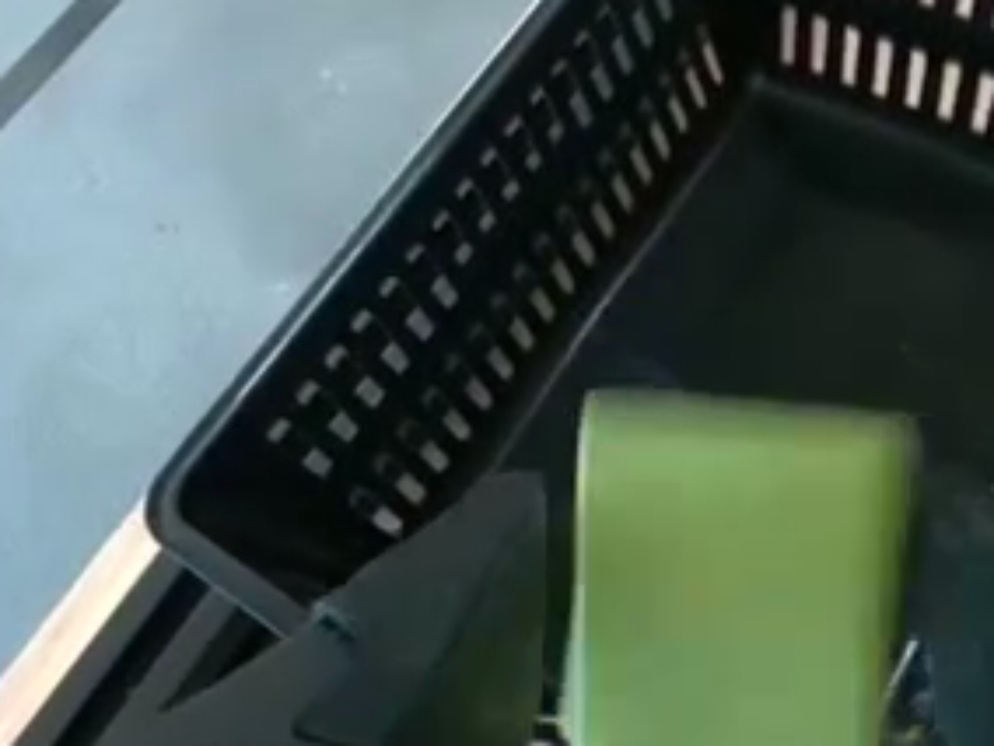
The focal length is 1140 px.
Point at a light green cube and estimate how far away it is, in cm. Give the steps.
Pixel: (740, 579)
Opposite edges: (574, 576), (902, 602)
Apparent size = √((902 - 574)² + (602 - 576)²) = 329 px
Real size ≈ 2.9 cm
Distance = focal length × real size / apparent size = 1140 × 2.9 / 329 = 10.0 cm
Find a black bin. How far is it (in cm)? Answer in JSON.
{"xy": [810, 355], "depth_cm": 20.9}
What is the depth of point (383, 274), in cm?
18.0
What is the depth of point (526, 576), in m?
0.089
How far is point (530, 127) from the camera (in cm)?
19.5
